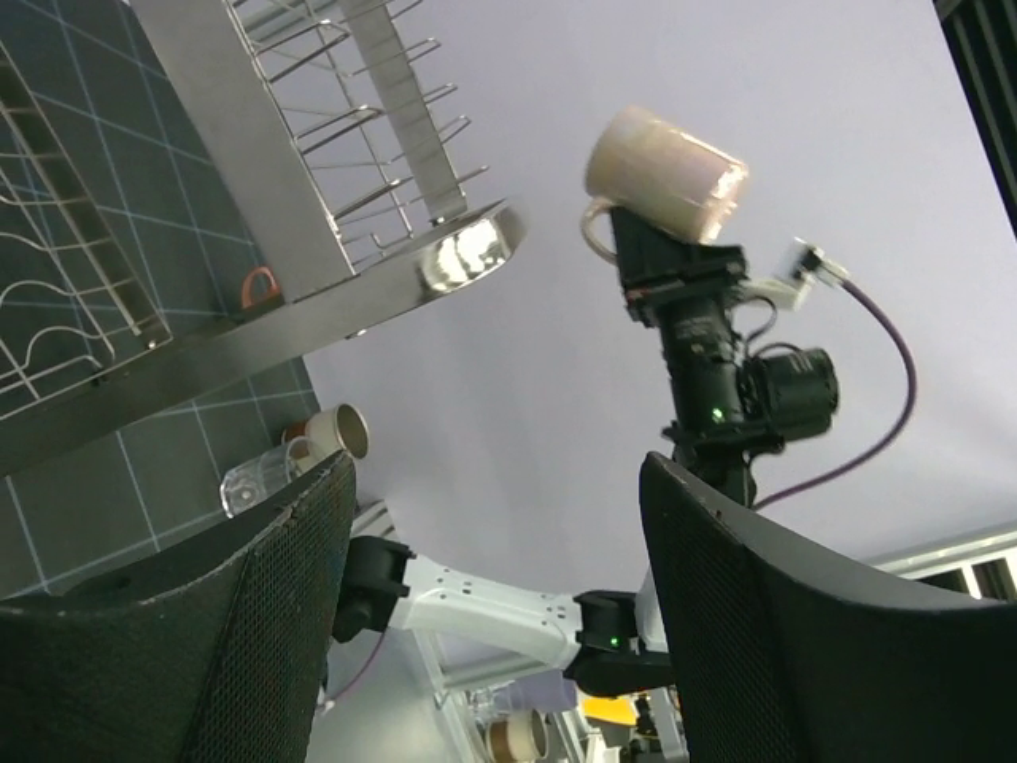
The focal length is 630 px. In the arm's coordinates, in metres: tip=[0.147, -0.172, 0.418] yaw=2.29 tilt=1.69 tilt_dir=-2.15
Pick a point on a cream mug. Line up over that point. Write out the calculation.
Cream mug: at (647, 167)
Spot straight below the gripper: left of the picture
Error right in the picture ≈ 0.074 m
Error up in the picture ≈ 0.394 m
Picture right, in the arm's axes = (cos(yaw), sin(yaw)) = (cos(2.29), sin(2.29)) = (-0.659, 0.752)
Picture up, in the arm's axes = (-sin(yaw), cos(yaw)) = (-0.752, -0.659)
Move = error right × picture right + error up × picture up = 0.074 × (-0.659, 0.752) + 0.394 × (-0.752, -0.659) = (-0.345, -0.204) m
Target = tip + move = (0.147, -0.172) + (-0.345, -0.204) = (-0.198, -0.376) m
Distance to move = √((-0.345)² + (-0.204)²) = 0.401 m
Lined up to begin with (within 0.02 m)? 0.401 ≥ 0.02, so no
